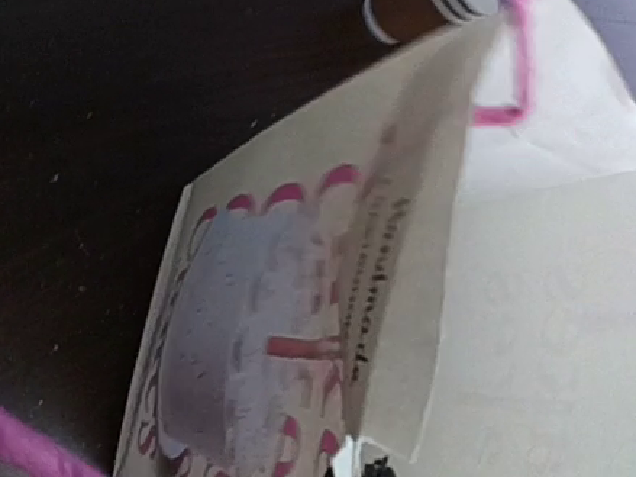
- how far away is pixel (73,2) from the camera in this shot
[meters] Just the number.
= 0.283
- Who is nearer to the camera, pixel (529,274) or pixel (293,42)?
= pixel (529,274)
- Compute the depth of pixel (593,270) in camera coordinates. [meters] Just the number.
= 0.192
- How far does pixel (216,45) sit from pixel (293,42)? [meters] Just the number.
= 0.080
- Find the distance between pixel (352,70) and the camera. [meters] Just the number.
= 0.451
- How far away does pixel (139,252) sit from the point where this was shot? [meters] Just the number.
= 0.305
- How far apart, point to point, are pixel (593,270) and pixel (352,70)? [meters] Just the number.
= 0.326
